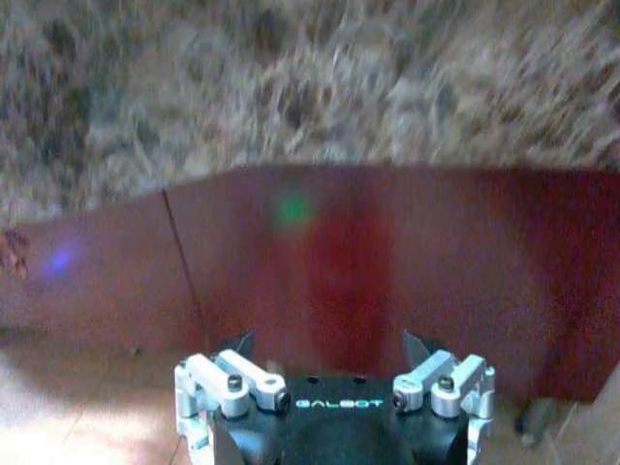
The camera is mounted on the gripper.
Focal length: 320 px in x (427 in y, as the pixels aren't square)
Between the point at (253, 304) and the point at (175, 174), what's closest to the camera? The point at (175, 174)
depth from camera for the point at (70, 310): 724 mm
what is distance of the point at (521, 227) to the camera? 437 mm
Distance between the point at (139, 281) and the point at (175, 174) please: 323 mm
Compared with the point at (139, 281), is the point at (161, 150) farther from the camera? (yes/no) No
